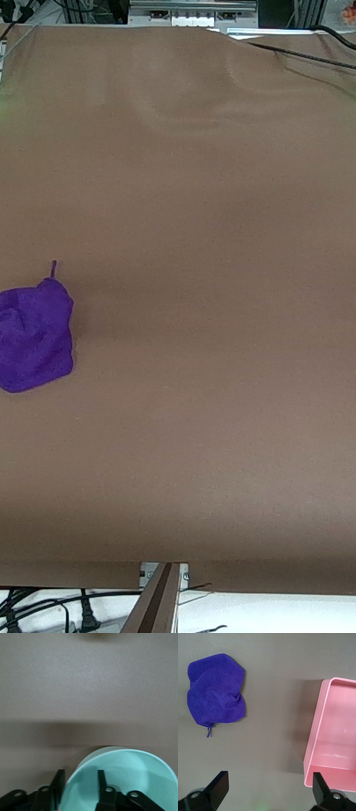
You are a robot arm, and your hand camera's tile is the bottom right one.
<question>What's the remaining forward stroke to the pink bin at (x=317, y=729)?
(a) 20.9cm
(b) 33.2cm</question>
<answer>(a) 20.9cm</answer>
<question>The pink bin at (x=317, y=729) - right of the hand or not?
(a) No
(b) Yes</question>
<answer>(b) Yes</answer>
